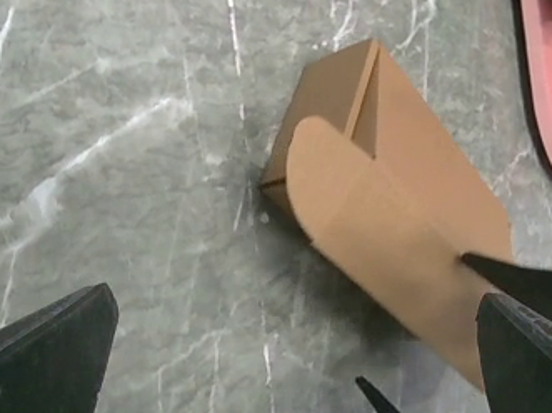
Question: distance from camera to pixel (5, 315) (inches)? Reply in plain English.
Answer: The camera sees pixel (5, 315) at a depth of 9.4 inches.

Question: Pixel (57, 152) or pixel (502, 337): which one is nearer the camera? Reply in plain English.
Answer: Between pixel (57, 152) and pixel (502, 337), the lens is nearest to pixel (502, 337).

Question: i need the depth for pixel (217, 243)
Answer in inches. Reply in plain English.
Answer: The photo places pixel (217, 243) at a depth of 12.5 inches.

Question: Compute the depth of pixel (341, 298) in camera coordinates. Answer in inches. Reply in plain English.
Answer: Along the camera's viewing axis, pixel (341, 298) is 15.0 inches out.

